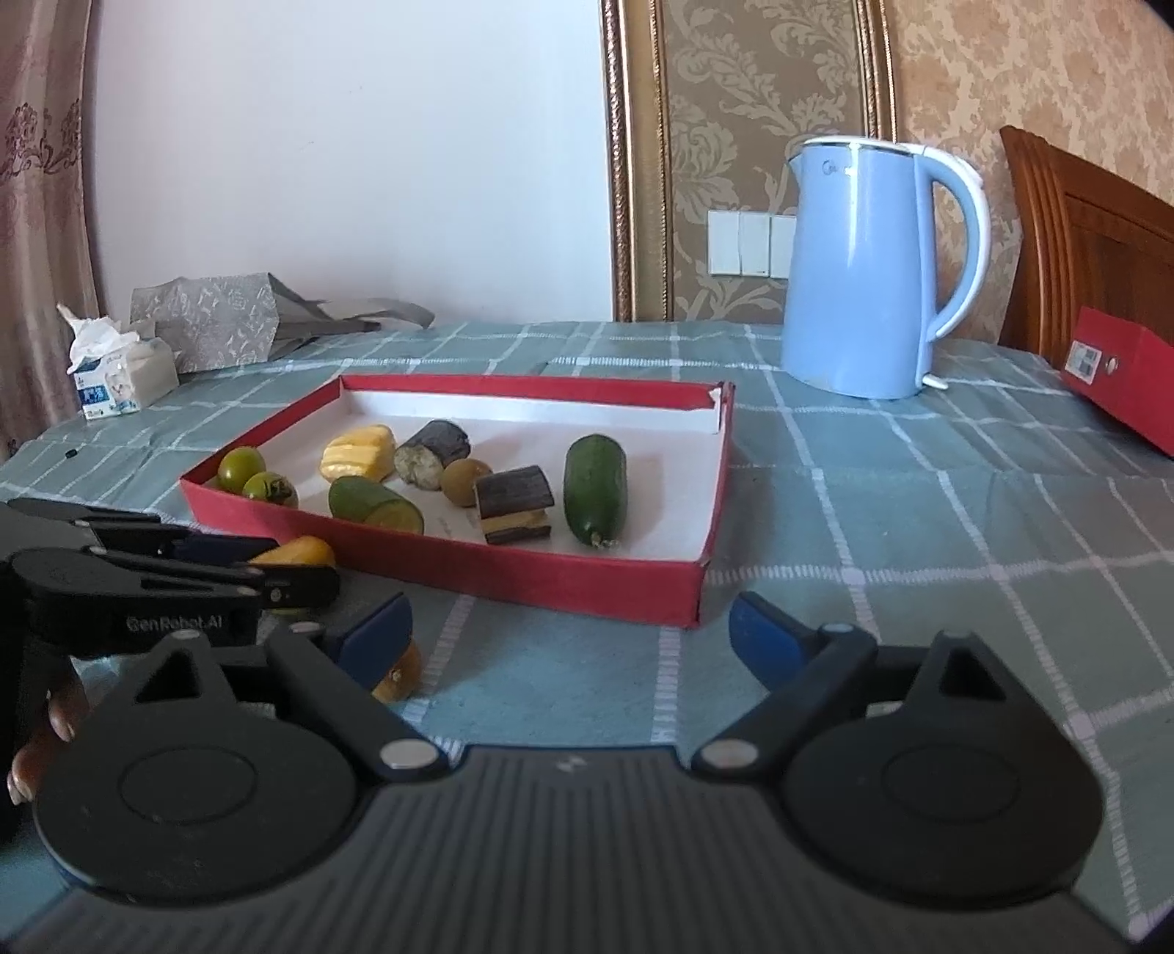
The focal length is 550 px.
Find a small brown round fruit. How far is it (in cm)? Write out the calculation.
Position in the image: (458, 478)
Edge pixels: (451, 501), (475, 458)
Size in the image = sqrt((475 - 451)^2 + (501 - 458)^2) = 49 px
True size ≈ 2.7 cm
Depth = focal length * true size / size in the image = 550 * 2.7 / 49 = 30.3 cm
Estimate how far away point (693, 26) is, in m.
0.55
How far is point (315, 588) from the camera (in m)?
0.21
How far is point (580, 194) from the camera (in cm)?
75.9
